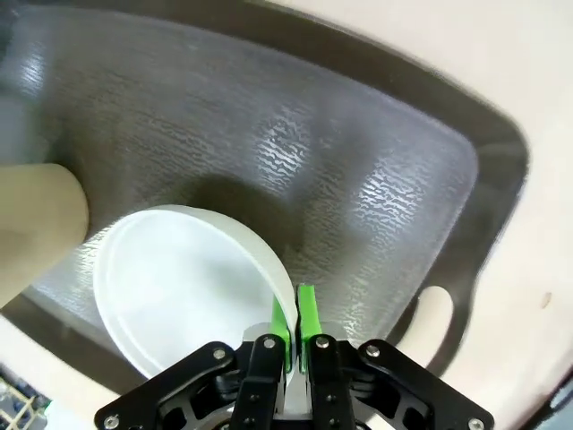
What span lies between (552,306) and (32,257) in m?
0.347

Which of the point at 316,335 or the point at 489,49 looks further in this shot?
the point at 489,49

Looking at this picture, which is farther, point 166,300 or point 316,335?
point 166,300

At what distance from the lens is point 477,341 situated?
0.672 feet

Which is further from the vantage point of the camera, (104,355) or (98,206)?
(104,355)

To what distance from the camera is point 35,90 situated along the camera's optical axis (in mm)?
169

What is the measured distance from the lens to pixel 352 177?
6.81 inches

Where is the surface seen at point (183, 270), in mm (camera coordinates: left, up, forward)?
(56, -25, 163)

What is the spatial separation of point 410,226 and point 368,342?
3.64 inches

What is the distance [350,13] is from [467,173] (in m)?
0.110

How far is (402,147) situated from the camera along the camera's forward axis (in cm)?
16.6

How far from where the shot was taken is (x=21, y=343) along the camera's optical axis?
0.856 feet

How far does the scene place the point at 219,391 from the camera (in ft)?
0.313

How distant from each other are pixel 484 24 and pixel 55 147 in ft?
0.938

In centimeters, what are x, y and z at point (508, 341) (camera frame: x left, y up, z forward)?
(-17.2, -9.4, 20.3)

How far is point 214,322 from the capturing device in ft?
0.567

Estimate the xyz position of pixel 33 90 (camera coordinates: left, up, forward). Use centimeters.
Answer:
(18.7, 9.6, 16.9)

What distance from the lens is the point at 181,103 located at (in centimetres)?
16.7

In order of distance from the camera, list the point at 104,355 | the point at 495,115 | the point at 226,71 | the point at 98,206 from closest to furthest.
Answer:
the point at 495,115 < the point at 226,71 < the point at 98,206 < the point at 104,355

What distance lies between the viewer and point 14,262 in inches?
4.39

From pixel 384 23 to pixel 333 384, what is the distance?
0.170 metres

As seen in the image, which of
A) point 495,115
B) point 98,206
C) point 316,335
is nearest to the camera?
point 316,335

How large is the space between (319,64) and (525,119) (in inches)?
5.11
